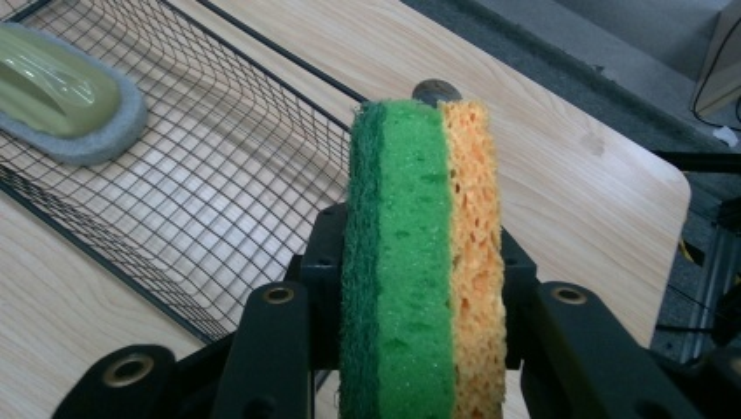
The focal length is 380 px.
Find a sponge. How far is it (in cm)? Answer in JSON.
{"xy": [60, 88], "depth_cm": 25.0}
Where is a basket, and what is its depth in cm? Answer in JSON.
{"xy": [189, 213], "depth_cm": 27.8}
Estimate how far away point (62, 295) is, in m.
0.25
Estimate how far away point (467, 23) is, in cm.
122.4
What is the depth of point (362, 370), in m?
0.06
